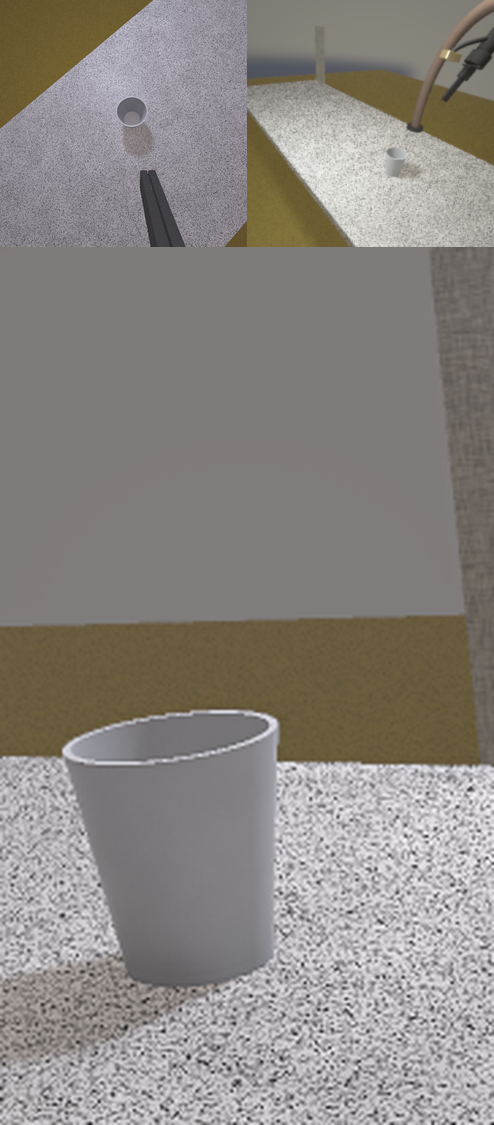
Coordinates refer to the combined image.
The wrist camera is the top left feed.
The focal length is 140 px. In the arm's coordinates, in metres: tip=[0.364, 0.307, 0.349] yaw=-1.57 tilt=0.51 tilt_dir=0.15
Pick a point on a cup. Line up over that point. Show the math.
Cup: pixel (131, 111)
Spot straight below the gripper: (137, 160)
Error right in the image ~ -0.012 m
Error up in the image ~ 0.147 m
Image right, in the arm's axes = (cos(yaw), sin(yaw)) = (cos(-1.57), sin(-1.57)) = (0.001, -1.000)
Image up, in the arm's axes = (-sin(yaw), cos(yaw)) = (1.000, 0.001)
Move = error right * image right + error up * image up = -0.012 * (0.001, -1.000) + 0.147 * (1.000, 0.001) = (0.147, 0.012) m
Target = tip + move = (0.364, 0.307) + (0.147, 0.012) = (0.511, 0.319) m
Length of the move = sqrt(0.147**2 + 0.012**2) = 0.147 m
Already lined up (within 0.02 m)? 0.147 >= 0.02, so no
